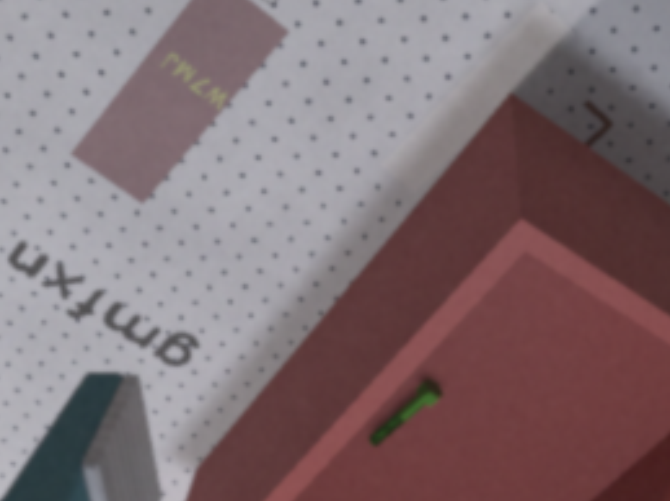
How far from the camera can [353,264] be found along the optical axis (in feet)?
1.03

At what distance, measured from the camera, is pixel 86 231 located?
0.32 meters

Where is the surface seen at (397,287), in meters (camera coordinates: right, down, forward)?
(0.018, 0.010, 0.270)

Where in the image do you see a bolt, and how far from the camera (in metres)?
[422,398], 0.326 metres

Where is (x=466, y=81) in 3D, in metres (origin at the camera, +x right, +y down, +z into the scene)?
(0.038, -0.049, 0.274)

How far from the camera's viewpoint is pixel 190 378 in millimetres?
347

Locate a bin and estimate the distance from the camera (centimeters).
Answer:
[516, 460], 34.8 centimeters

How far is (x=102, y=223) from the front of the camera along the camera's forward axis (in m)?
0.32

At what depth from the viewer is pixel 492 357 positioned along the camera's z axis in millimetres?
323

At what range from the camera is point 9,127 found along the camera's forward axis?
301 mm

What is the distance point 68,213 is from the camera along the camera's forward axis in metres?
0.32

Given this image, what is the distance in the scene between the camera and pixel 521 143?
0.818 feet
